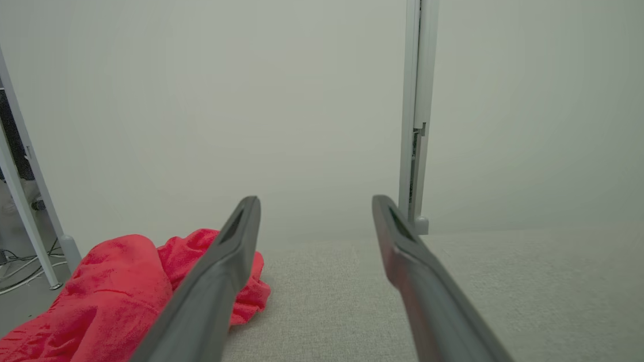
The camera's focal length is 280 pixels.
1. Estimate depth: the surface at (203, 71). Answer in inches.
Its depth is about 25.5 in.
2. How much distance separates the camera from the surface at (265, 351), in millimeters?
About 255 mm from the camera.
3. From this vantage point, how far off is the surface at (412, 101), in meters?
0.687 m.
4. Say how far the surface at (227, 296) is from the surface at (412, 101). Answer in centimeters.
They're about 70.0 cm apart.
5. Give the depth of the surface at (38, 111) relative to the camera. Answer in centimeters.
66.1 cm, roughly.
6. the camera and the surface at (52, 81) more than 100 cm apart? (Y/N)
N
